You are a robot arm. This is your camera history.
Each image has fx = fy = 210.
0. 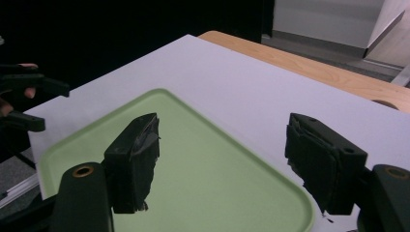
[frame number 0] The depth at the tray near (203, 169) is 31.2 cm.
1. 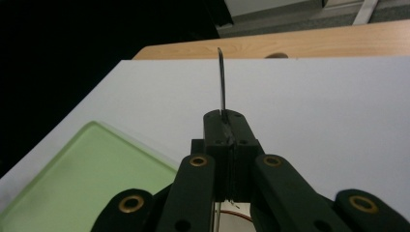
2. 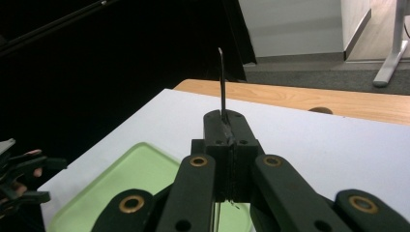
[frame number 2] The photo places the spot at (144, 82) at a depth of 126.5 cm.
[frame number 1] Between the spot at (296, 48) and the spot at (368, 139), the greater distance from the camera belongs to the spot at (296, 48).
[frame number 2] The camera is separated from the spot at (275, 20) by 169.8 cm.
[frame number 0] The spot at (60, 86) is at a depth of 33.6 cm.
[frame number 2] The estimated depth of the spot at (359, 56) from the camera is 151.8 cm.
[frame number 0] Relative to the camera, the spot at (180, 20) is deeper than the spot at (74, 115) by 65.5 cm.
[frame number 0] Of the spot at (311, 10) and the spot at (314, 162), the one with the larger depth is the spot at (311, 10).
